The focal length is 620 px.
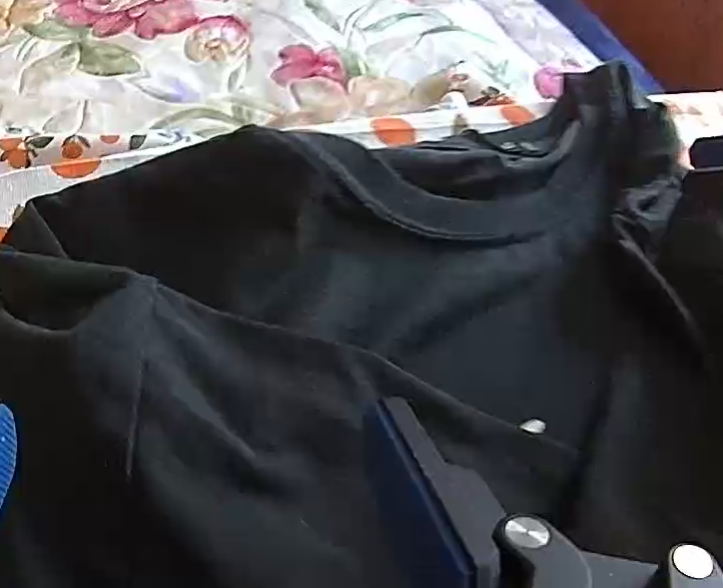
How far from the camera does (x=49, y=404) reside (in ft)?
0.420

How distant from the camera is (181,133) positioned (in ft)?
1.924

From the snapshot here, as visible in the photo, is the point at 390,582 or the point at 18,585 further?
the point at 390,582

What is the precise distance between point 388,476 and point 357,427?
0.187ft

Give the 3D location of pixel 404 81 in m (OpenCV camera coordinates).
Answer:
(0.060, -0.253, 0.724)

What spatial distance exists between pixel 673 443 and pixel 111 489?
0.173m

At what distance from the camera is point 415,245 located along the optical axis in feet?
0.663

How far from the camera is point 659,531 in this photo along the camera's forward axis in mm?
166

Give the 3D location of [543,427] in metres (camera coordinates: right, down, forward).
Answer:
(0.057, 0.040, 0.180)

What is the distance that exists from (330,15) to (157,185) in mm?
713

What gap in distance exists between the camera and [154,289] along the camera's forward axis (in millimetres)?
157

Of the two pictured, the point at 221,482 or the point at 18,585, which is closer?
the point at 18,585

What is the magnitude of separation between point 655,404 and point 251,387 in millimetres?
138

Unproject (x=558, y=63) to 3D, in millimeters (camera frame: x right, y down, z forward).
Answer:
(318, -336, 870)

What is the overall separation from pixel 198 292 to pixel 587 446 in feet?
0.416

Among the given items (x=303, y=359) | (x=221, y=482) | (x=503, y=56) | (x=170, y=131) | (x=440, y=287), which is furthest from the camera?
(x=503, y=56)

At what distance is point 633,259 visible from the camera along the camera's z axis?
22.4cm

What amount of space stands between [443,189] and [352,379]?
8.3 centimetres

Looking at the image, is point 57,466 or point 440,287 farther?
point 440,287

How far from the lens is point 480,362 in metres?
0.187

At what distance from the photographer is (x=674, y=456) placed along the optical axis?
7.22 inches

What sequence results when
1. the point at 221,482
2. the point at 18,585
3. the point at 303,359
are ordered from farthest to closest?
the point at 303,359 > the point at 221,482 > the point at 18,585

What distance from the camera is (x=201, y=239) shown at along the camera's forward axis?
0.175m
